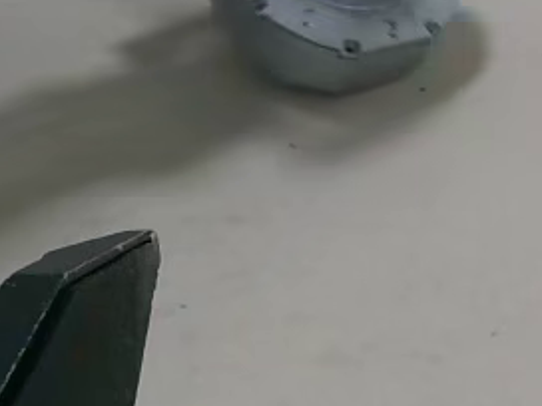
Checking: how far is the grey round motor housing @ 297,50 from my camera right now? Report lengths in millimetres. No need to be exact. around 256 mm
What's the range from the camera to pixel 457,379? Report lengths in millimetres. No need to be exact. around 193 mm
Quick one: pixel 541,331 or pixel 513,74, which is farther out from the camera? pixel 513,74
